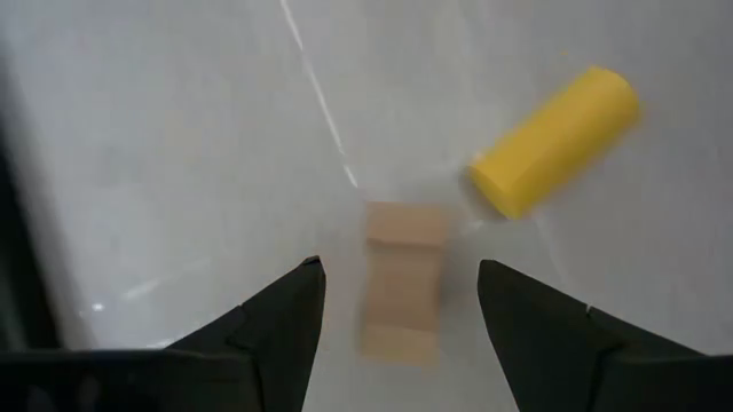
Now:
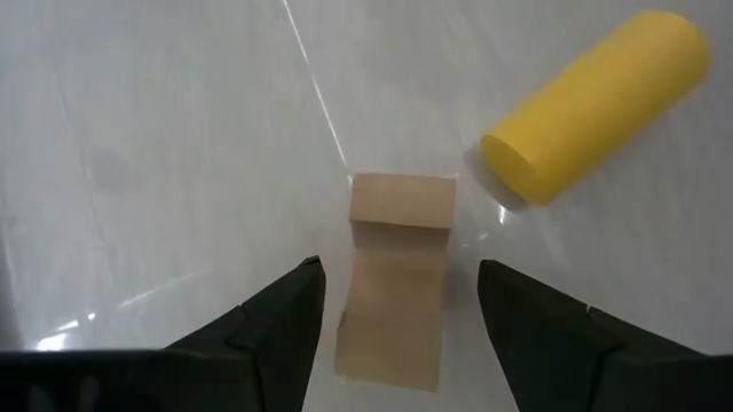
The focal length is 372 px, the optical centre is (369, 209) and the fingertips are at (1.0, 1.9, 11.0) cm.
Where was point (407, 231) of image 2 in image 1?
[411, 241]
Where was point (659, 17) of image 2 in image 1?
[604, 75]
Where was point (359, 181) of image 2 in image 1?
[371, 206]
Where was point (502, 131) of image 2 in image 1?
[483, 162]
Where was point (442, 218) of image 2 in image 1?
[438, 238]
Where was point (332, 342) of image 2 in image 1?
[346, 330]
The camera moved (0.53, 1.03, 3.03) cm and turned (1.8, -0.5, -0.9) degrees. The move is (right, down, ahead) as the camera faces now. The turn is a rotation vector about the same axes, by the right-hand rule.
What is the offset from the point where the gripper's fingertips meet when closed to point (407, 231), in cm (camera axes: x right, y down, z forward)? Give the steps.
In image 1: (411, 241)
Lens distortion: small
Corrected for the turn = (411, 241) rotated by (-1.8, 0.5, 0.9) degrees = (414, 254)
Shift in y = 254 - 231 = 23 px
Pixels from centre = 254 - 209 = 45 px
Depth = (focal length * move down - pixels from centre * move ahead) / shift = (372 * 1.03 - 45 * 3.03) / 23 = (383.16 - 136.35) / 23 = 246.81 / 23 = 10.7 cm
Right of the camera = (x - centre x) * depth / focal length = (407 - 369) * 10.7 / 372 = 1.1 cm
Down from the camera = (y - centre y) * depth / focal length = (231 - 209) * 10.7 / 372 = 0.6 cm
From the fingertips = (right, down, depth) - fingertips = (1.1, 0.6, 10.7) - (1.0, 1.9, 11.0) = (0.1, -1.3, -0.3) cm
Between the fingers? maybe
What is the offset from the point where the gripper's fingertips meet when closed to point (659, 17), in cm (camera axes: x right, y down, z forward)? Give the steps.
In image 1: (604, 75)
Lens distortion: small
Corrected for the turn = (604, 75) rotated by (-1.8, 0.5, 0.9) degrees = (608, 91)
Shift in y = 91 - 17 = 74 px
Pixels from centre = 91 - 209 = -118 px
Depth = (focal length * move down - pixels from centre * move ahead) / shift = (372 * 1.03 - (-118) * 3.03) / 74 = (383.16 - (-357.54)) / 74 = 740.7 / 74 = 10.0 cm
Right of the camera = (x - centre x) * depth / focal length = (659 - 369) * 10.0 / 372 = 7.8 cm
Down from the camera = (y - centre y) * depth / focal length = (17 - 209) * 10.0 / 372 = -5.2 cm
From the fingertips = (right, down, depth) - fingertips = (7.8, -5.2, 10.0) - (1.0, 1.9, 11.0) = (6.8, -7.1, -1.0) cm
Between the fingers? no
